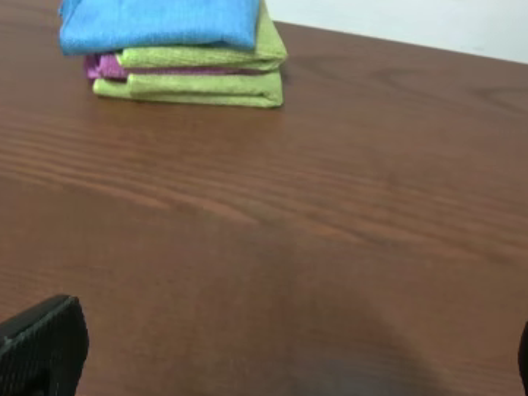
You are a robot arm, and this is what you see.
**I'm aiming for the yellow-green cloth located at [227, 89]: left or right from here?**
left

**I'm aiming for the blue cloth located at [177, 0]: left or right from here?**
left

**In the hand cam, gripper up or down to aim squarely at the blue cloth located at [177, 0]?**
up

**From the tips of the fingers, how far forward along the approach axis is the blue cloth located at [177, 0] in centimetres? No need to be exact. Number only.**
35

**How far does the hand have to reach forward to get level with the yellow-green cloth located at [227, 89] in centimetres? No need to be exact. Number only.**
34

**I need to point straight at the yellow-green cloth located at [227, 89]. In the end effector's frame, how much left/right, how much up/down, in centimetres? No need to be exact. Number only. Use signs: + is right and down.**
[-7, 6]

